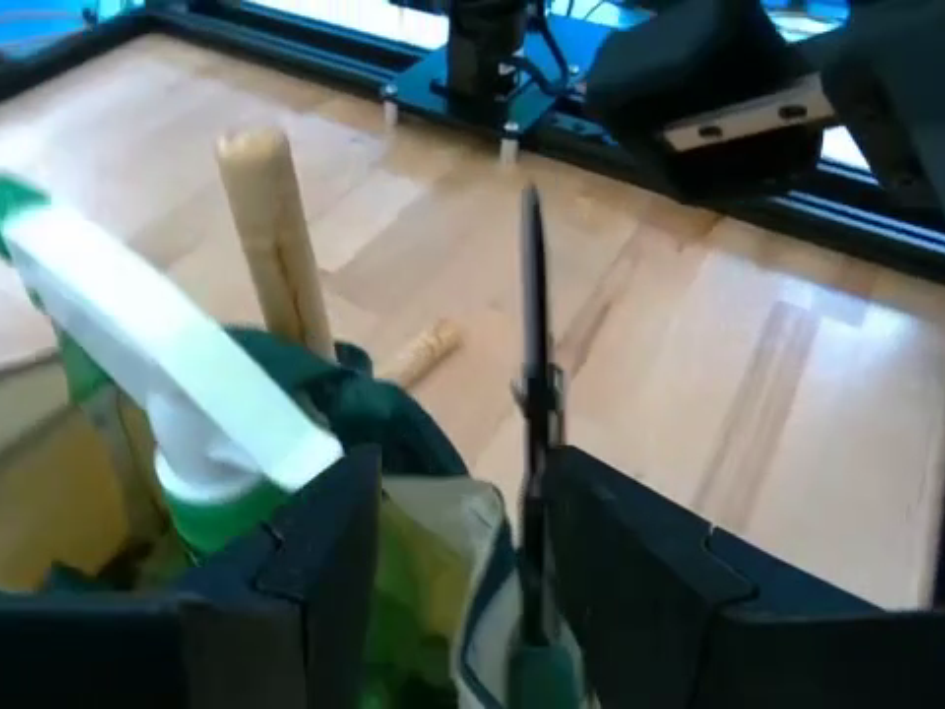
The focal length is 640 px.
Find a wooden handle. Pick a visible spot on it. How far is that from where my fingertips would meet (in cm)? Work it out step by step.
Where the fingertips would meet: pixel (462, 472), depth: about 11.0 cm
Wooden handle: pixel (254, 156), depth: about 14.8 cm
Ahead = object depth - fingertip depth = 14.8 - 11.0 = 3.8 cm
Right of the fingertips: about -4.5 cm
Down from the fingertips: about -6.6 cm
Total distance = sqrt(ahead^2 + right^2 + down^2) = sqrt(3.8^2 + (-4.5)^2 + (-6.6)^2) = 8.8 cm
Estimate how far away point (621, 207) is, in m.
0.439
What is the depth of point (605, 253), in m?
0.408
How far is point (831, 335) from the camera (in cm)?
35.9
